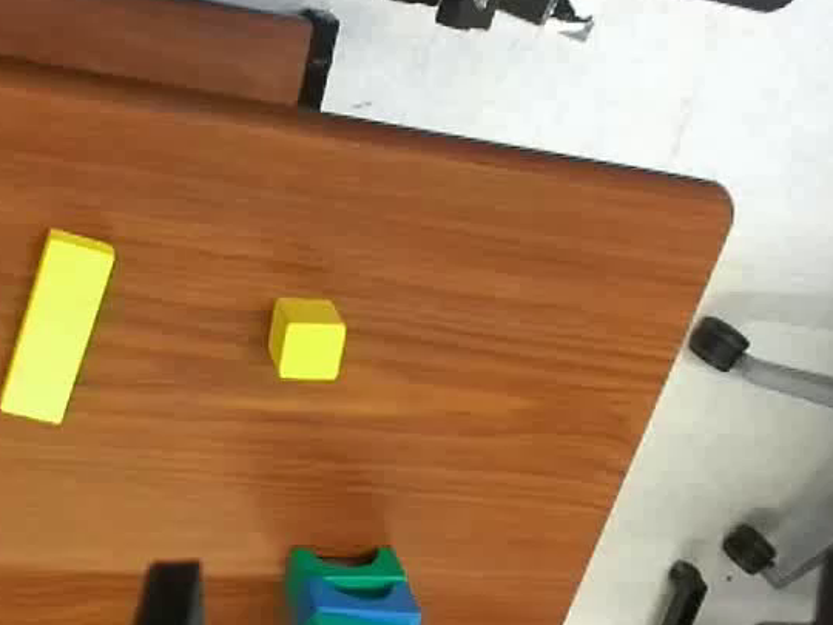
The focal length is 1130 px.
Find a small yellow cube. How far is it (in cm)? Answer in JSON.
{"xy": [304, 337], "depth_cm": 51.9}
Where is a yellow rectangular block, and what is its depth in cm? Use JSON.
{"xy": [71, 275], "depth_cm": 50.6}
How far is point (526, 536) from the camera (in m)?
0.65
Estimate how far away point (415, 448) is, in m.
0.61
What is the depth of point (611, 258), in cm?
56.0
